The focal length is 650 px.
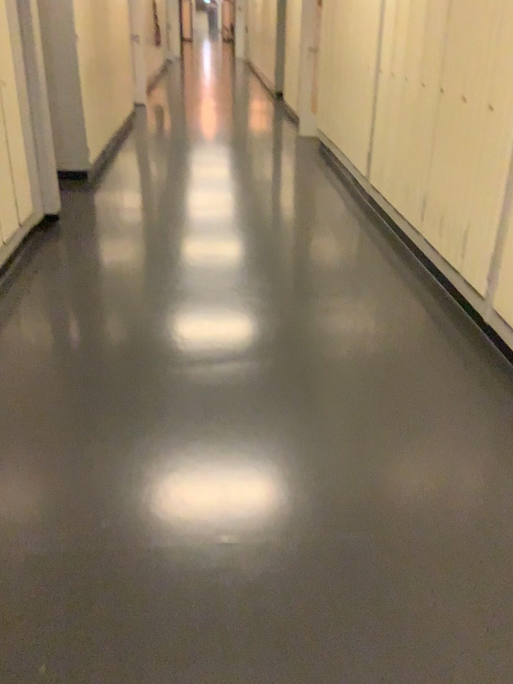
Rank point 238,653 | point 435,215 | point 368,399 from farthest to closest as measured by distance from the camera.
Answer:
point 435,215
point 368,399
point 238,653

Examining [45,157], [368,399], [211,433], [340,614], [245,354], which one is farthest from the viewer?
[45,157]

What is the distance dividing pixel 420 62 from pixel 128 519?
292 centimetres

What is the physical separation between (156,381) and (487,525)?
1.32 metres

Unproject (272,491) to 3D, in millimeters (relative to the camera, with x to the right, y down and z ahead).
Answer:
(50, 459, 2004)

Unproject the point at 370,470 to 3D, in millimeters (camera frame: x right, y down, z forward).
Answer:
(369, 413, 2106)

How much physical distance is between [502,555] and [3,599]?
131 centimetres

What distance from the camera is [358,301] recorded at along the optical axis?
10.9 feet

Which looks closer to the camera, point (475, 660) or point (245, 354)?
point (475, 660)

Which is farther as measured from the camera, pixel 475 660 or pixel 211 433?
pixel 211 433

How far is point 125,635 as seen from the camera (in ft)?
5.05

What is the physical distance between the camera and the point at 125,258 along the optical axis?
12.5 feet

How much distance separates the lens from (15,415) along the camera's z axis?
2351 millimetres

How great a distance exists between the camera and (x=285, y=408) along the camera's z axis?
2.42 meters

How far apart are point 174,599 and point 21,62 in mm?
3409

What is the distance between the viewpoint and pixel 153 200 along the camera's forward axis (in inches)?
192

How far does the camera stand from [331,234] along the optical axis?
4295mm

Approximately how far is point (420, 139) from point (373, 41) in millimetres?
1308

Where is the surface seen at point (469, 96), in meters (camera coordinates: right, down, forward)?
(0.96, -1.11, 2.93)

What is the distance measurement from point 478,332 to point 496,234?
0.51 meters

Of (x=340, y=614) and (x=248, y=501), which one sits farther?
(x=248, y=501)

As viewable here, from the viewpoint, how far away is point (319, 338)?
9.62ft

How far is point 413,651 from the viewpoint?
1514mm
